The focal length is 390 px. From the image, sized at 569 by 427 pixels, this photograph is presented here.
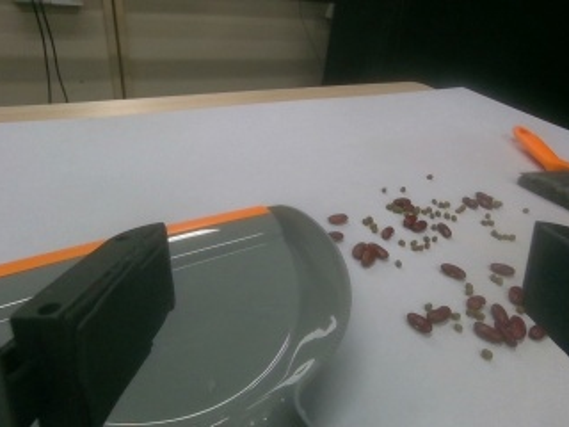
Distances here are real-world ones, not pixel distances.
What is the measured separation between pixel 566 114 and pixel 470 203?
679 mm

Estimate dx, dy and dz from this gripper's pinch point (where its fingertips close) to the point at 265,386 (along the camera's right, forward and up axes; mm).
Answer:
(-25, 58, -69)

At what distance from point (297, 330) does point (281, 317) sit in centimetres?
1.1

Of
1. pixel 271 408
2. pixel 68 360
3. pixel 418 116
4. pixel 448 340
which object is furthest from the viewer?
pixel 418 116

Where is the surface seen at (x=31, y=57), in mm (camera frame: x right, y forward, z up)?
(-739, 1173, 456)

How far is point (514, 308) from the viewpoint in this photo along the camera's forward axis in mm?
227

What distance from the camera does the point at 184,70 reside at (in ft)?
4.89

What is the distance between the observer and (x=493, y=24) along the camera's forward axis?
972mm

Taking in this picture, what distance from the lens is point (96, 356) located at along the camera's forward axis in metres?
0.07

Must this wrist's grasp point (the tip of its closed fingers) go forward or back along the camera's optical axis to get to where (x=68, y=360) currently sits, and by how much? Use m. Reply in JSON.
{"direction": "back", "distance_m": 0.050}

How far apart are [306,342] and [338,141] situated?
0.26 meters

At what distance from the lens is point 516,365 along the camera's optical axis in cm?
19.3

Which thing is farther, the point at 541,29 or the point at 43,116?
the point at 541,29

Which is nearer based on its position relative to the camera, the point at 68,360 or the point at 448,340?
the point at 68,360

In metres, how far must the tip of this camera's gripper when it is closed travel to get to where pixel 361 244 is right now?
0.15

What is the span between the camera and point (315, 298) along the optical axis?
21.6cm

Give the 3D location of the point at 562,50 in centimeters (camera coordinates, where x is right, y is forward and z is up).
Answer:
(60.8, 79.8, 35.6)

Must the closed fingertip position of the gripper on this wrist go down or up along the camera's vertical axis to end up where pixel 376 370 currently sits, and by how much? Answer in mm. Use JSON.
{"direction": "down", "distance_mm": 69}

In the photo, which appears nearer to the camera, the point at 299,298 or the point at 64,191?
the point at 299,298

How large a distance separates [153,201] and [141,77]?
1.30 m

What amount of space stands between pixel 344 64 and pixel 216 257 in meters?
1.51

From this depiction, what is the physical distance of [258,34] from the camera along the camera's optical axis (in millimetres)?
1570

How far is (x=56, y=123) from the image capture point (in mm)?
362

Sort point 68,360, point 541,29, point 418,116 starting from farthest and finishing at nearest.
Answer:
point 541,29 > point 418,116 > point 68,360

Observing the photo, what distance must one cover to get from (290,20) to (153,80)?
0.61 meters

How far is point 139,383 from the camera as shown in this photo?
0.17 metres

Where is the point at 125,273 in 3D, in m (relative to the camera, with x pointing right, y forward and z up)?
(-0.031, 0.079, -0.012)
